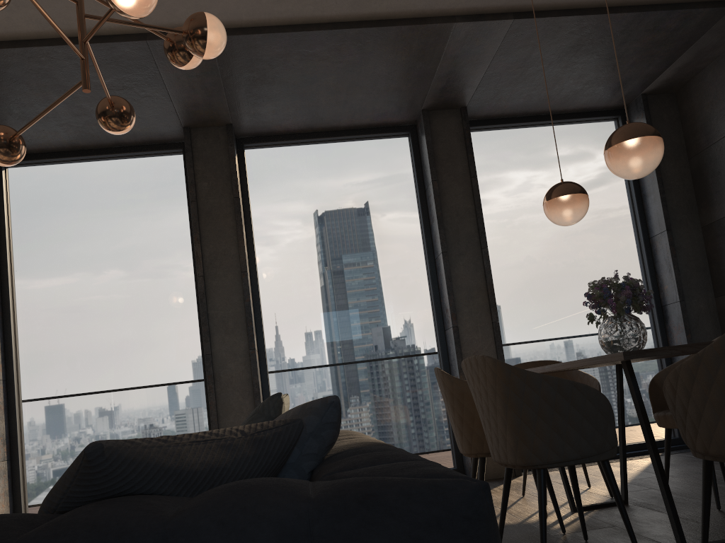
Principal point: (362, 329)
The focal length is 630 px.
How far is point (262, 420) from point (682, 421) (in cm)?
142

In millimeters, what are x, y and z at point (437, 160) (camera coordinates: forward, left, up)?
(5098, -615, 1377)

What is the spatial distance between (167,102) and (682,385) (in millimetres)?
3923

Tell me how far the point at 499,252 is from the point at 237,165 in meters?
2.29

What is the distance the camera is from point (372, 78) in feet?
14.8

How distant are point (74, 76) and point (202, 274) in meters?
1.56

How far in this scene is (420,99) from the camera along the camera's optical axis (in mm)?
4928

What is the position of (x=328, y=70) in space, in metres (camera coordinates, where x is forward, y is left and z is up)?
(4.33, 0.24, 1.79)

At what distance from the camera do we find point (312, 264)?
16.9ft

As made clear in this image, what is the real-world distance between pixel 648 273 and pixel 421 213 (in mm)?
2037

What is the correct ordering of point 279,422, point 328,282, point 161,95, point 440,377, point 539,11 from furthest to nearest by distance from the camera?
point 328,282, point 161,95, point 539,11, point 440,377, point 279,422

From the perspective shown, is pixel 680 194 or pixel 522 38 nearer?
pixel 522 38

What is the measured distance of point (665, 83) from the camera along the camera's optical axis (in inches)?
204

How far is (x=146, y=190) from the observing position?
511 centimetres

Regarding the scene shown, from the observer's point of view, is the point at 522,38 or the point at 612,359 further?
the point at 522,38

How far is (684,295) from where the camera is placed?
515cm

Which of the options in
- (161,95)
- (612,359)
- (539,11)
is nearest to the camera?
(612,359)

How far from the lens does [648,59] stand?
4.74 meters

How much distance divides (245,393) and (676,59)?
164 inches

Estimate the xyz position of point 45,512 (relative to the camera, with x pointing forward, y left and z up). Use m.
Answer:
(1.10, 0.56, -0.33)

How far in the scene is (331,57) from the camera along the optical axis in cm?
418

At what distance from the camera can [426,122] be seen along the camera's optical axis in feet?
16.7

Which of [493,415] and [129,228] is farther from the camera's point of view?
[129,228]
